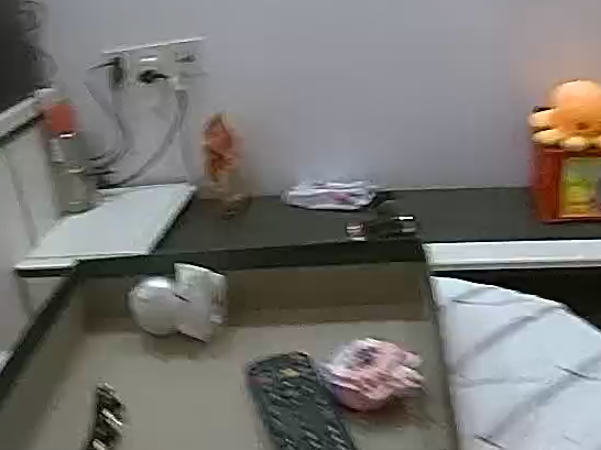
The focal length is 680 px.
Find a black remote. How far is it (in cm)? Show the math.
Pixel: (299, 414)
Edges: (267, 429), (333, 398)
Span in the image = sqrt((333 - 267)^2 + (429 - 398)^2) = 73 px
True span ≈ 4.5 cm
Depth = focal length * true span / span in the image = 680 * 4.5 / 73 = 41.9 cm
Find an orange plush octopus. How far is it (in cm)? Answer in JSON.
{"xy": [581, 116], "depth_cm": 124.1}
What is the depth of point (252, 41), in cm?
144.0
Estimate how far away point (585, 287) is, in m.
1.235
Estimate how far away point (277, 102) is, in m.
1.504
